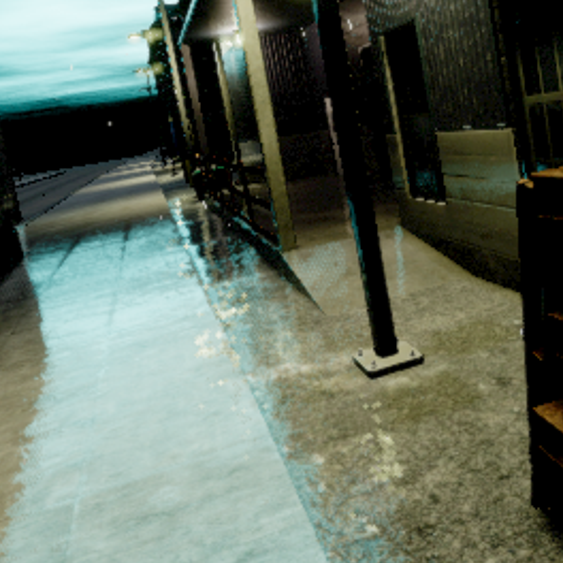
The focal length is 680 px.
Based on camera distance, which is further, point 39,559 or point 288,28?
point 288,28

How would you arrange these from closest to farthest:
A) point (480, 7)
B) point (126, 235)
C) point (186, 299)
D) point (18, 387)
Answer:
point (480, 7) < point (18, 387) < point (186, 299) < point (126, 235)

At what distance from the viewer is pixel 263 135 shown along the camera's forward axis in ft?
33.7

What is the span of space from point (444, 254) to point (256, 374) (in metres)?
3.73

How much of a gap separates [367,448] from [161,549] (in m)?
1.57

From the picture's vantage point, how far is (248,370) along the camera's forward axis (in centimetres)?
712

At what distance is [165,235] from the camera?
54.7 ft

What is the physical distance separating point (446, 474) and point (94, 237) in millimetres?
15869

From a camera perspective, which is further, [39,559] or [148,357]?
[148,357]

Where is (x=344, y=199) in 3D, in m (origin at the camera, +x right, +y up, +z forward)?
(1.50, 1.94, 15.58)

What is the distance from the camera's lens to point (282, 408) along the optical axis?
6024 millimetres

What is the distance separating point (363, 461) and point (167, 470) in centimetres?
129

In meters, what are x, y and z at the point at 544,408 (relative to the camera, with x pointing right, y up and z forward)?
(1.24, -0.58, 3.15)

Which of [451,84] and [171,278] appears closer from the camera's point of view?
[451,84]

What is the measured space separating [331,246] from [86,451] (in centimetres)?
576

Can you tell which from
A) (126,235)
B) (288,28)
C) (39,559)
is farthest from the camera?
(288,28)

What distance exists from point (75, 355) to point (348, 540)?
4.88m

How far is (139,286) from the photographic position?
11.2 m

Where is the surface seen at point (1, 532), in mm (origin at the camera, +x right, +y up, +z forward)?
(-1597, -1421, 4678)

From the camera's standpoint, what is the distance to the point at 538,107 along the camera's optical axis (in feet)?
21.0

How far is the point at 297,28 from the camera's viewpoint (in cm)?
2129

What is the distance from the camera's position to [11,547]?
4.48 metres

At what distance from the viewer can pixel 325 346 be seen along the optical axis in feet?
23.9
